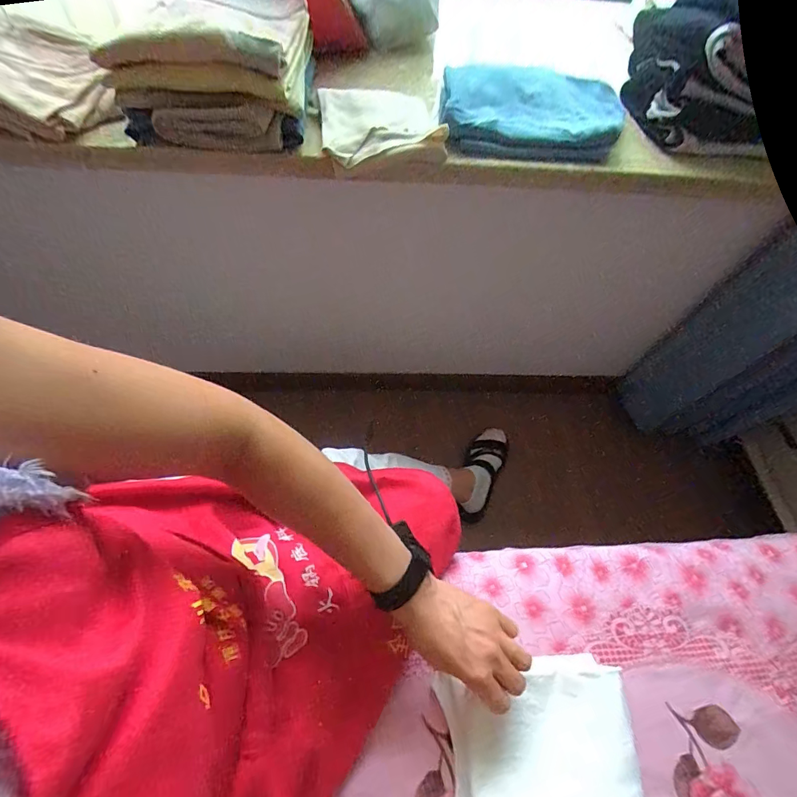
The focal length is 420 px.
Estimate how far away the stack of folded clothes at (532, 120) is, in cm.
62.9
